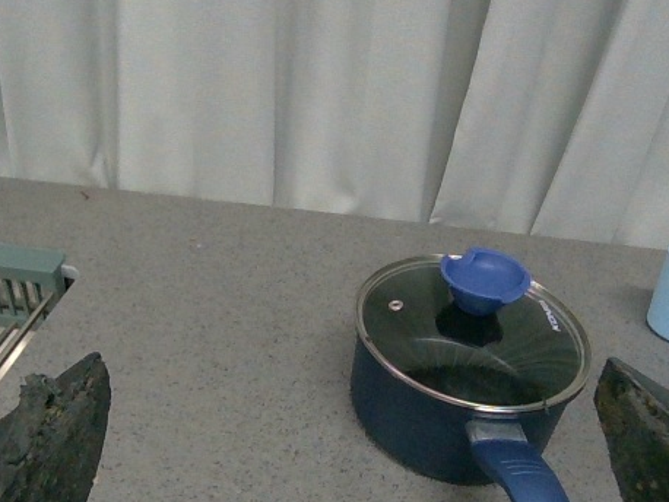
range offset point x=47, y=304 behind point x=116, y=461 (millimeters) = 191
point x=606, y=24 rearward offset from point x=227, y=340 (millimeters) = 100
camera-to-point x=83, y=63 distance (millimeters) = 667
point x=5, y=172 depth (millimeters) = 754
